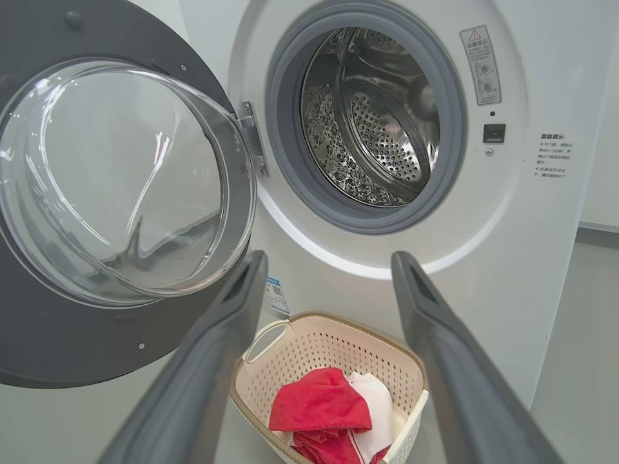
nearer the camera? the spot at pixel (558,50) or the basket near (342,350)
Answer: The spot at pixel (558,50), it seems.
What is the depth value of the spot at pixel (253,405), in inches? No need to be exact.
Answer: 20 inches or so.
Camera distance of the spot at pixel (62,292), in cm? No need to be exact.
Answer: Approximately 31 centimetres.
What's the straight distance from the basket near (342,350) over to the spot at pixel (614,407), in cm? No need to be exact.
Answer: 45 centimetres or so.
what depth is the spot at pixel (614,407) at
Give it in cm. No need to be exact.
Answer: Its depth is about 46 centimetres.
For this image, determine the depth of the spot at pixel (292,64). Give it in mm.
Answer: It's roughly 485 millimetres from the lens.
